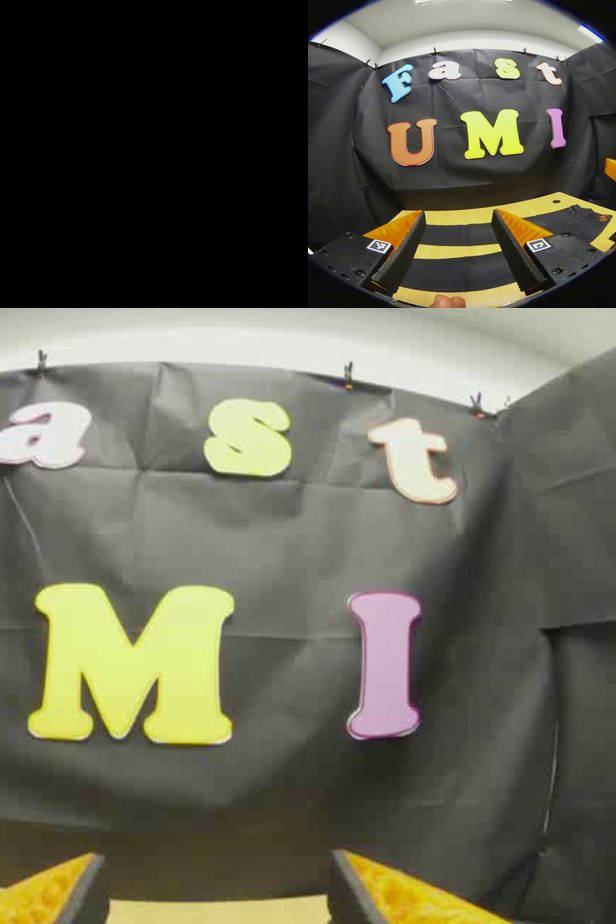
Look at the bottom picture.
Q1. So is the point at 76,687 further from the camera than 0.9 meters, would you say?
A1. No

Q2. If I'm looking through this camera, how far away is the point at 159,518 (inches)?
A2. 31.2

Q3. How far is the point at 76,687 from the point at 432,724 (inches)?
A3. 25.9

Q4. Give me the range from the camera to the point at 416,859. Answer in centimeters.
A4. 79.7

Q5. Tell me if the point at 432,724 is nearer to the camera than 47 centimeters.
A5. No

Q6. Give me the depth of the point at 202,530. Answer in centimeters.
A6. 81.5

